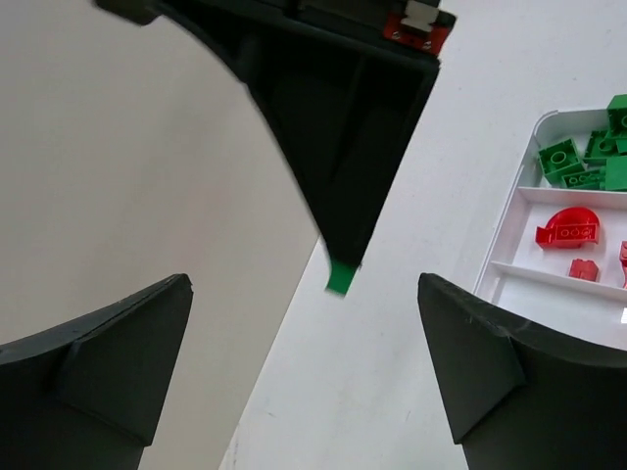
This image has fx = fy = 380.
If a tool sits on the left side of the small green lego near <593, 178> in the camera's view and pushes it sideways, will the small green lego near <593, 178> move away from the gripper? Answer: Yes.
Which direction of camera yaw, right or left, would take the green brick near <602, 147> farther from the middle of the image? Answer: Left.
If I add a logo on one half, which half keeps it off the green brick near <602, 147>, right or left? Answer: Left.
